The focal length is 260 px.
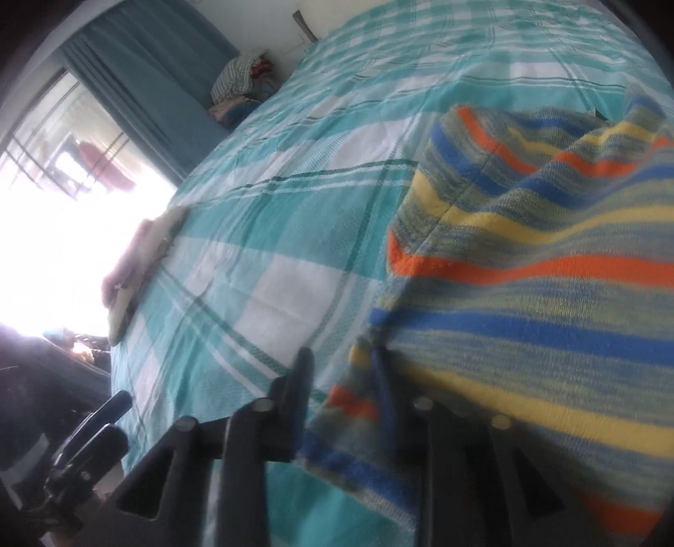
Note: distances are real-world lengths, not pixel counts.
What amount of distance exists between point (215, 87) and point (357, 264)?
7.210 feet

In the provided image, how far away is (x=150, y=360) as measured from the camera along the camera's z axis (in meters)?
0.231

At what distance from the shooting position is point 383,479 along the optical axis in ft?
0.251

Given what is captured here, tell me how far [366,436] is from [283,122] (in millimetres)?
545

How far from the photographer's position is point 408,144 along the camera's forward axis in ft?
0.546

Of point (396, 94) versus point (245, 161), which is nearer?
point (396, 94)

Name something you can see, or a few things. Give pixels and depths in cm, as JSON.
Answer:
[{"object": "striped shirt", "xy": [527, 261], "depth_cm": 8.5}]

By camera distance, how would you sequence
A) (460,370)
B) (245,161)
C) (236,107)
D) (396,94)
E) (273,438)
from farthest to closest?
(236,107), (245,161), (396,94), (460,370), (273,438)

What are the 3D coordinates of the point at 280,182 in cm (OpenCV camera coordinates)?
(-6.3, -11.2, 25.1)

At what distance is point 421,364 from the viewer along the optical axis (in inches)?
3.78

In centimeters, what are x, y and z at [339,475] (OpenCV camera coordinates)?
(0.0, 7.5, 8.5)

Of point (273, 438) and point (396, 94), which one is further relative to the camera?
point (396, 94)

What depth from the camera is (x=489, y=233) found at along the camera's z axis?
3.78 inches

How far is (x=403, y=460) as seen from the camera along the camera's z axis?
0.197 ft

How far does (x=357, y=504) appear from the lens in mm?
76

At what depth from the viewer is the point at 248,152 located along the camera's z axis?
444 mm

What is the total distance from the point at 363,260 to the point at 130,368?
0.351m

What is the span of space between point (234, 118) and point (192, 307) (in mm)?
1904
